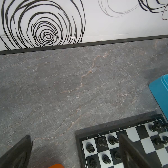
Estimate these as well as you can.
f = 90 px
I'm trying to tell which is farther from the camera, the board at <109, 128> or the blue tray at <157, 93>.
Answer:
the blue tray
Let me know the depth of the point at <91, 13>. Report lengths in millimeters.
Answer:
352mm
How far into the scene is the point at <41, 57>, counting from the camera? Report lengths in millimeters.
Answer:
338mm
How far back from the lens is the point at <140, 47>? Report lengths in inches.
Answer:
18.3in
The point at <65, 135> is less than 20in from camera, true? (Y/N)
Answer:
Y
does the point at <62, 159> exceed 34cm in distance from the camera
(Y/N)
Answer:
N
